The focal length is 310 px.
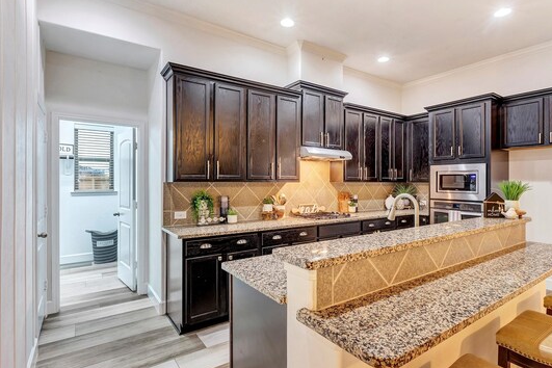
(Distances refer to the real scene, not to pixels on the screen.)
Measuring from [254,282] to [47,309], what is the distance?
3089 millimetres

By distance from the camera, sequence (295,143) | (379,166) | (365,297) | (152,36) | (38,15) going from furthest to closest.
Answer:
1. (379,166)
2. (295,143)
3. (152,36)
4. (38,15)
5. (365,297)

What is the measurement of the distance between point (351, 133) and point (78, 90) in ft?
11.4

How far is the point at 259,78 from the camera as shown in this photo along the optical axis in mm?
3971

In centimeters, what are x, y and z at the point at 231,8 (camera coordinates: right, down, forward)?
(-46, -185, 324)

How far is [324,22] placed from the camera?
345 cm

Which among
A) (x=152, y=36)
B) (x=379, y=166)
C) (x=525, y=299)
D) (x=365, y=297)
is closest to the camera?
(x=365, y=297)

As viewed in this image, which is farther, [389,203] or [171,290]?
[389,203]

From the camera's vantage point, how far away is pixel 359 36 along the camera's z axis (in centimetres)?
376

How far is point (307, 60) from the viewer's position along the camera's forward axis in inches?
159

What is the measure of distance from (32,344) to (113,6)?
121 inches

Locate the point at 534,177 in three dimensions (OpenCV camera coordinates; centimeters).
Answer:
(347, -9, 389)

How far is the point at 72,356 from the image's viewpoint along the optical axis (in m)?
2.68

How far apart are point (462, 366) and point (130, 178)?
4.02m

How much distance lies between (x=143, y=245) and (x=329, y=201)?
2.60 metres

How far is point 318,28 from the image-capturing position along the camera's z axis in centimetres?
359

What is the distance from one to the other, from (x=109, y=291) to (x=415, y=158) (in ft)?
16.2

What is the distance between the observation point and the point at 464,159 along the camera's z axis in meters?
4.08

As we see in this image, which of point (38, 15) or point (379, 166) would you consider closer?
point (38, 15)

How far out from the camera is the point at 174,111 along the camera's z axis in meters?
3.12

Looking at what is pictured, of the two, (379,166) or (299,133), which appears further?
(379,166)

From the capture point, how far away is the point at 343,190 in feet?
15.9

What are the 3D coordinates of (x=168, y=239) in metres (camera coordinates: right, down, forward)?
(-1.12, 0.58, 3.36)
